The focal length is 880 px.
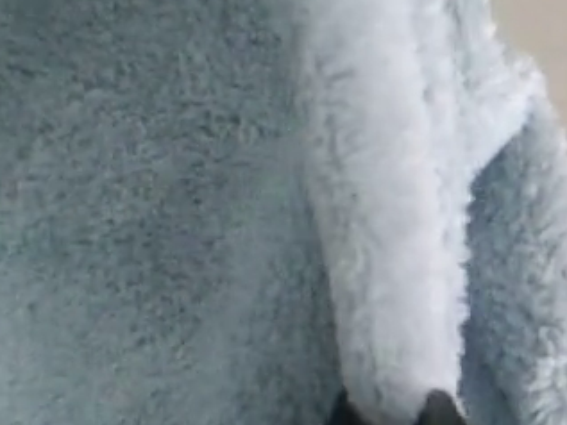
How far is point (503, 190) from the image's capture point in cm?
15.8

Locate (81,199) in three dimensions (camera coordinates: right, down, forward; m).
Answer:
(-0.038, -0.003, 0.175)

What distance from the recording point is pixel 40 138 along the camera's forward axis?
17.5 centimetres

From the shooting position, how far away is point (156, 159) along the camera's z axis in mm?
173

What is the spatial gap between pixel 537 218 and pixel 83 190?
86mm

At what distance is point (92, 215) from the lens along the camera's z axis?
175mm

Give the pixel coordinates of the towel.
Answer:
(383, 188)

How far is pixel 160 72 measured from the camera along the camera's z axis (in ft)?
0.57

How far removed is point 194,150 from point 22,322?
4.7cm

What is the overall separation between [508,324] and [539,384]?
0.01 metres

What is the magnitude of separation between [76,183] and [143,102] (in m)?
0.02

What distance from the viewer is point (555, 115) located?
0.17 meters

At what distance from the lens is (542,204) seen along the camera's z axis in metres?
0.16

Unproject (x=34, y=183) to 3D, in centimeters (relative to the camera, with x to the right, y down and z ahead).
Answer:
(-4.7, -0.6, 17.6)

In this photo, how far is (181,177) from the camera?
0.565 ft
